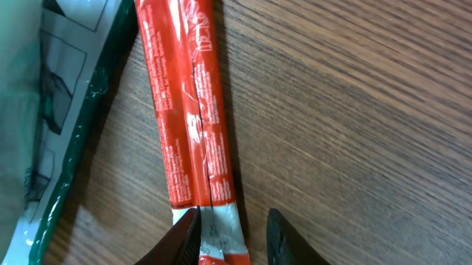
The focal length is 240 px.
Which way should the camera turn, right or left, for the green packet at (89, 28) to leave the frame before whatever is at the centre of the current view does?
right
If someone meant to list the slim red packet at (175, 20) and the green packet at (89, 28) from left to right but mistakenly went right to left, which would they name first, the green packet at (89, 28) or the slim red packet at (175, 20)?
the slim red packet
